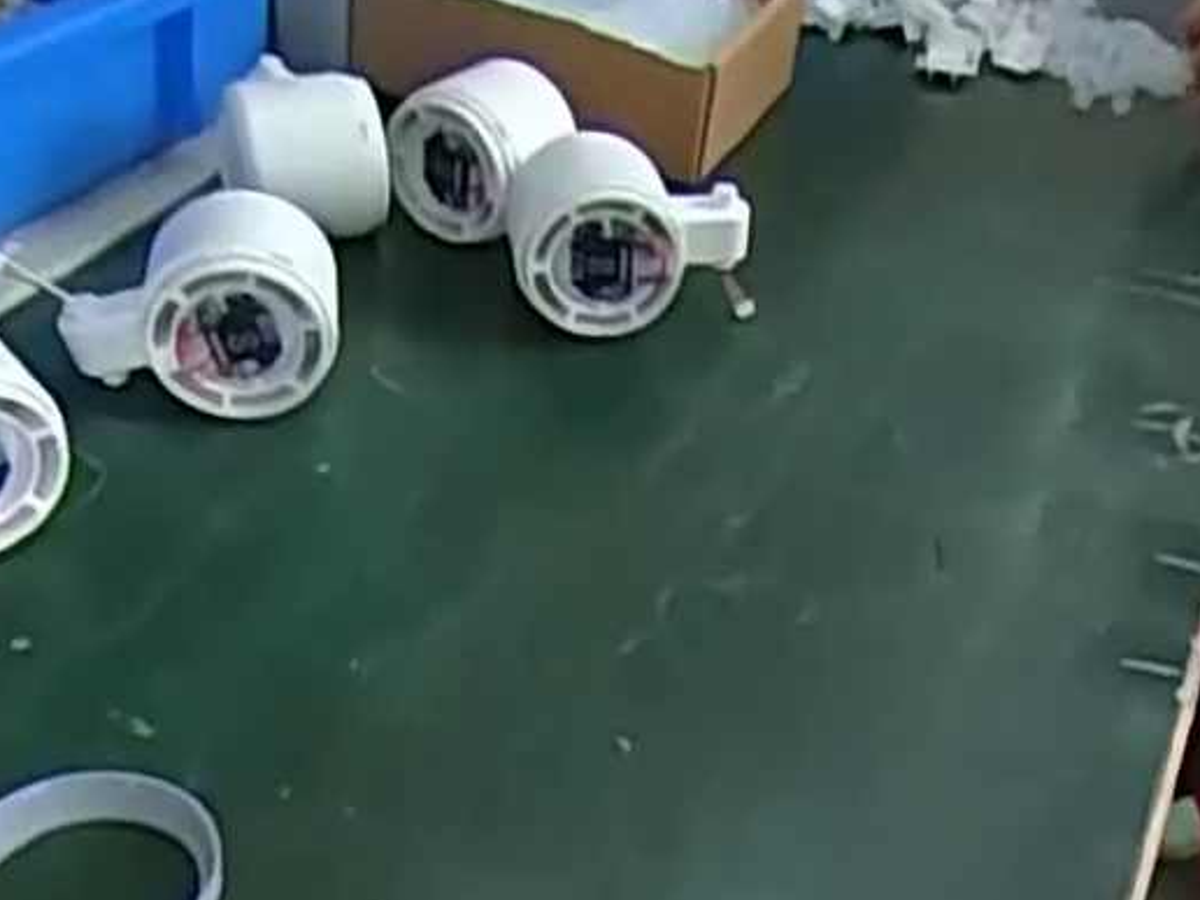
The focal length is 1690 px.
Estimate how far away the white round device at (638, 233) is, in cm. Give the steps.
Edges: (505, 231), (750, 231)
Physical size ≈ 8.9 cm
Size in the image = 750 - 505 = 245 px
Depth = focal length · physical size / size in the image = 1690 · 8.9 / 245 = 61.4 cm
